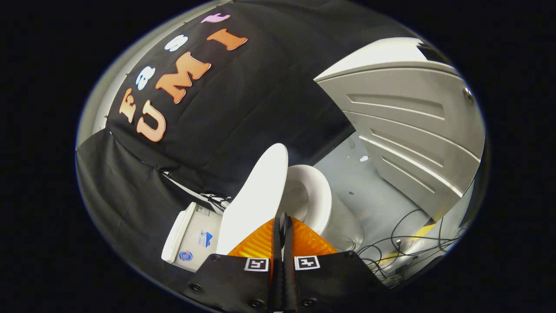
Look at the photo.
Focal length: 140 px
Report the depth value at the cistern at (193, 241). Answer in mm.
approx. 383 millimeters

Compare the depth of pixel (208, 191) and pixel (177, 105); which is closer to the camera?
pixel (177, 105)

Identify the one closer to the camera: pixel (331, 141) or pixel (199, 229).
pixel (199, 229)

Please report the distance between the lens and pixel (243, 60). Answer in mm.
approx. 683 millimeters

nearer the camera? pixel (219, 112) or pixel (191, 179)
pixel (219, 112)

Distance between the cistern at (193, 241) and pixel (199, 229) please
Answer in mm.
approx. 87 millimeters

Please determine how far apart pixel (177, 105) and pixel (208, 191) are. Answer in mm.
approx. 975 millimeters

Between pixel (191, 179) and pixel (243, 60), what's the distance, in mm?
approx. 1236 millimeters

